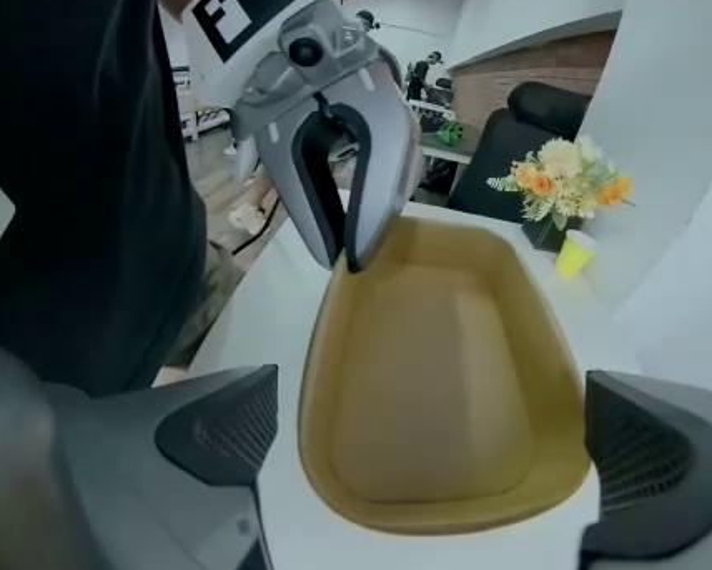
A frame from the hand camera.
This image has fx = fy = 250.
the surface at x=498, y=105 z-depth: 138.7 cm.
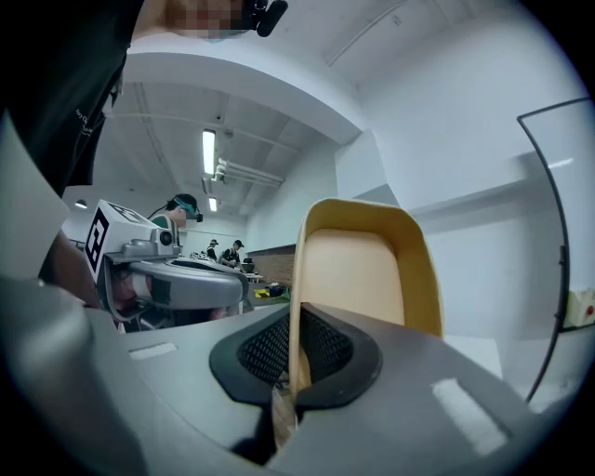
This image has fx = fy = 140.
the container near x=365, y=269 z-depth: 15.2 cm.
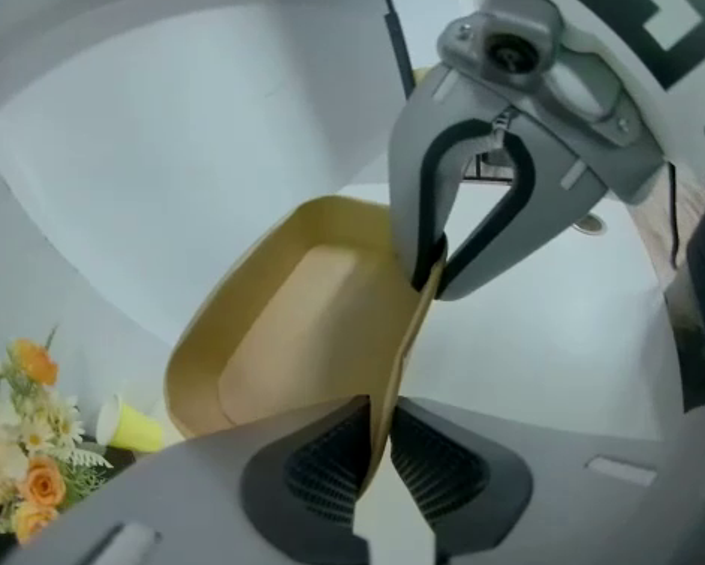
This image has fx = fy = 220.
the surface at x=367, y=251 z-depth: 18.7 cm.
